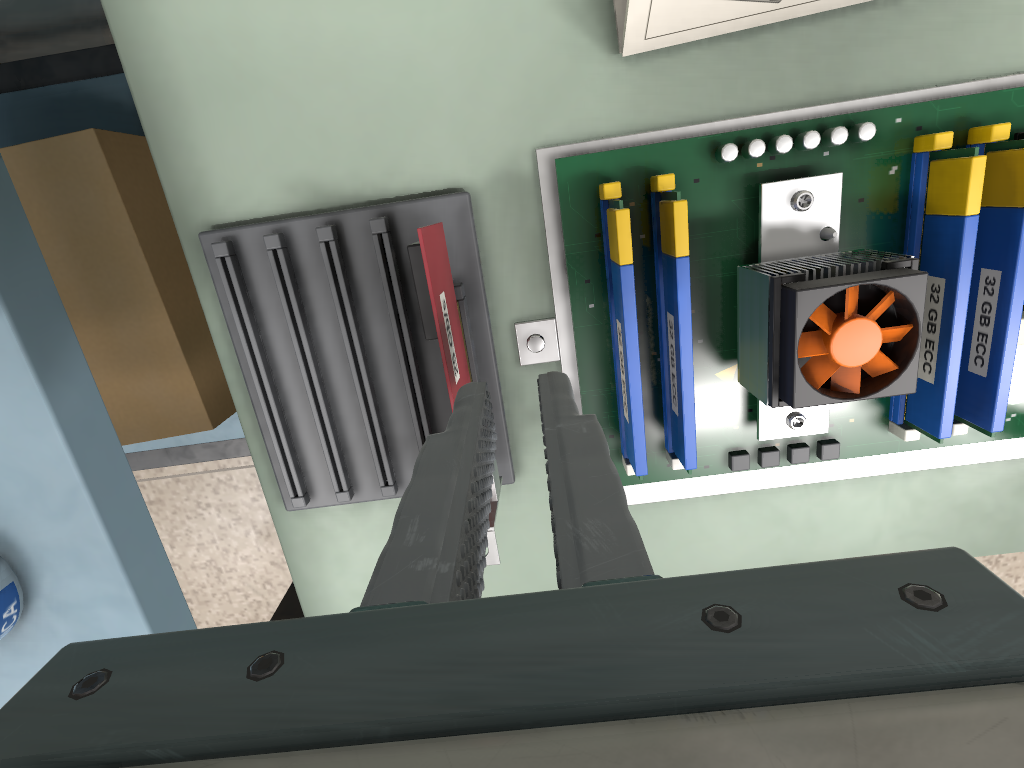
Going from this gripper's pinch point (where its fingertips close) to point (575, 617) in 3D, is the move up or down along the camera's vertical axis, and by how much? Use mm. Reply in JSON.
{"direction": "down", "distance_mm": 22}

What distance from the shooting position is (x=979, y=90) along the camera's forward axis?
0.248m

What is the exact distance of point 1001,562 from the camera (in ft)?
4.207

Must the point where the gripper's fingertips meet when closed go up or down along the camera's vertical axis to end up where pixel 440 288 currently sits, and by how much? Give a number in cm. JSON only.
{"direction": "up", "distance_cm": 4.9}

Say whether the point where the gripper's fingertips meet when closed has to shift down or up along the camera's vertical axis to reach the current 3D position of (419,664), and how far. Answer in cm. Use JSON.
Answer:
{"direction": "down", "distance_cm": 2.6}

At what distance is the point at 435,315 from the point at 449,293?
0.105 ft

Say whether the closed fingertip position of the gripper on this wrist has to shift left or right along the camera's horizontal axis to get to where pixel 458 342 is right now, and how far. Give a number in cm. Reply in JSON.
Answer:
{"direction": "left", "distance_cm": 2.7}

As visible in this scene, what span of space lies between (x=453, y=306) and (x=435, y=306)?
36 mm

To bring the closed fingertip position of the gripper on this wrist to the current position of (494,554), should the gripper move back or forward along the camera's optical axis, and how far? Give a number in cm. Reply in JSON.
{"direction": "forward", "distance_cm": 4.5}

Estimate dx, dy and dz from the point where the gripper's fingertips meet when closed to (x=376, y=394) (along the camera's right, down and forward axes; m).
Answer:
(-0.075, -0.003, 0.085)

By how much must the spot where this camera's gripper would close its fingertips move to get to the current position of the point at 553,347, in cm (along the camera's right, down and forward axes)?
(2.0, -2.8, 8.1)

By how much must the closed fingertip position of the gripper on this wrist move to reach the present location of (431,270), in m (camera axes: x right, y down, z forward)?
(-0.034, -0.054, 0.011)

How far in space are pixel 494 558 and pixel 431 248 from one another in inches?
5.63

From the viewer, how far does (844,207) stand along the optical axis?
258 mm

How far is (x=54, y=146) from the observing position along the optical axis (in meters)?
0.557

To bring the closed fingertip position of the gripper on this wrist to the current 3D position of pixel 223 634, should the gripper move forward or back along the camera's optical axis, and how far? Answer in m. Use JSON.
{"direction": "back", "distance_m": 0.131}

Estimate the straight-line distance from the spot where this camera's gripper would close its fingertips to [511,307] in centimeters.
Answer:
9.1

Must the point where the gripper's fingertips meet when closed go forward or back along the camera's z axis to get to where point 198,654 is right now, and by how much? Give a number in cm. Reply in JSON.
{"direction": "back", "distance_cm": 13.4}

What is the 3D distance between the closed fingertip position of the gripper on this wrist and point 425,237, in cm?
7.6

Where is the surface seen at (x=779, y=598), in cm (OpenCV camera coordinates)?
(3.4, 2.7, 6.9)
